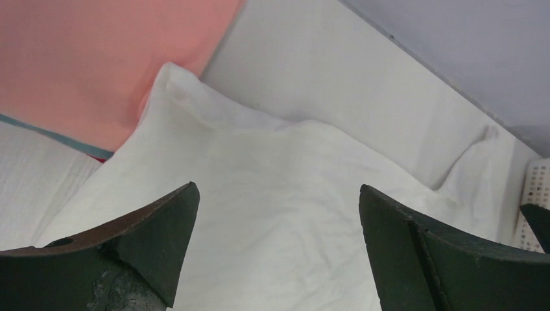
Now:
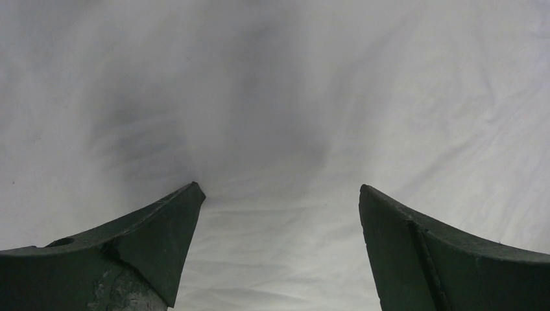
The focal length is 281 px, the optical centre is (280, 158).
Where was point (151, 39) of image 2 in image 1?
hidden
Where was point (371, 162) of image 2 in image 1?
[257, 294]
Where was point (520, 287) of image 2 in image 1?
on the gripper
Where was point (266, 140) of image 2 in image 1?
[196, 282]
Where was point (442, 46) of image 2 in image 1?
[294, 232]
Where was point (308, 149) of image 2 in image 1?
[219, 287]
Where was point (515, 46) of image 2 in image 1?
[338, 229]
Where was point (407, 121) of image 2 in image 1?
[278, 270]
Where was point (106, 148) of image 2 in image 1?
hidden
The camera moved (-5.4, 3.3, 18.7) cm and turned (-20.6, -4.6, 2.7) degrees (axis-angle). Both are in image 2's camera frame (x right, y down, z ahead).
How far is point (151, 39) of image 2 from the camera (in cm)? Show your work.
Same point in image 1: hidden, so can't triangulate
Depth by eye ≈ 12.4 cm
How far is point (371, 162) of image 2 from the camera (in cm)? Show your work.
Same point in image 1: (257, 294)
Lens distortion: small
Corrected for the turn = (257, 294) rotated by (20.6, 4.6, -2.7) degrees = (285, 184)
Parallax in x = 285 - 371 = -86 px
Pixels from centre = 285 - 280 = 5 px
Depth = (focal length · move right - pixels from centre · move ahead) / parallax = (281 · (-5.4) - 5 · 18.7) / (-86) = (-1517.4 - 93.5) / (-86) = -1610.9 / (-86) = 18.7 cm
